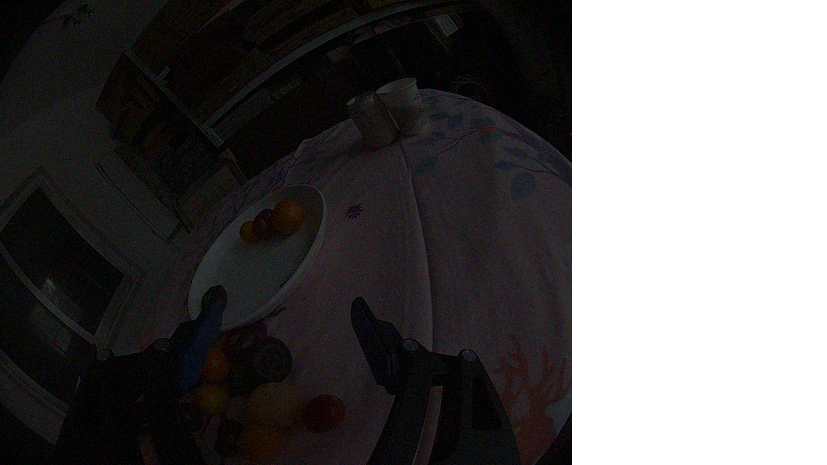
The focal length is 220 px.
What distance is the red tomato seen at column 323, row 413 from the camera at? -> 11 cm
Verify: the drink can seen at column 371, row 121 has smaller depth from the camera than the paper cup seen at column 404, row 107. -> no
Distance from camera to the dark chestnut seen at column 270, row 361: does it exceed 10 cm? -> yes
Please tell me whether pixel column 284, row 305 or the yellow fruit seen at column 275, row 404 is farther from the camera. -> pixel column 284, row 305
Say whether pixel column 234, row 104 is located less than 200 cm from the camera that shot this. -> yes
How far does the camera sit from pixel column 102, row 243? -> 106 cm
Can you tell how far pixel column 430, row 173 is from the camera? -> 21 cm
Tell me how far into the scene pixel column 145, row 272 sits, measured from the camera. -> 123 cm
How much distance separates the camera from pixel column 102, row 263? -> 106 cm
